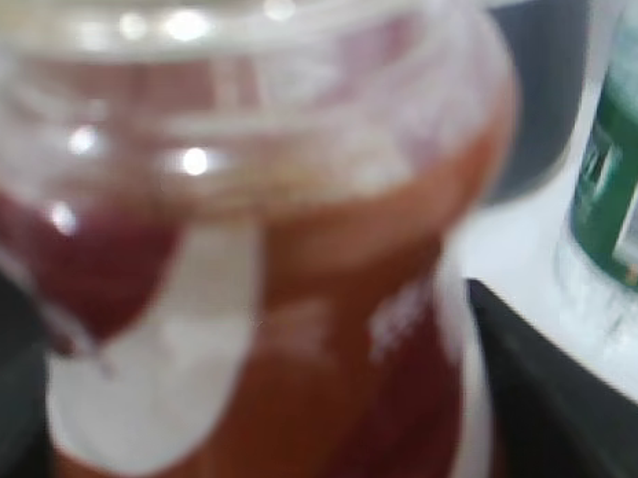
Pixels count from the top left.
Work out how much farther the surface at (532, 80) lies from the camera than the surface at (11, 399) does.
Roughly 12.3 centimetres.
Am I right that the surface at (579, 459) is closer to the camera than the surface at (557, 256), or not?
Yes.
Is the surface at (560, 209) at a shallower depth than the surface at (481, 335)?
No.
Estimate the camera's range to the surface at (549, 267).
Roughly 22.3 centimetres.
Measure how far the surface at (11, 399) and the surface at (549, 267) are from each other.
Roughly 18.0 centimetres.
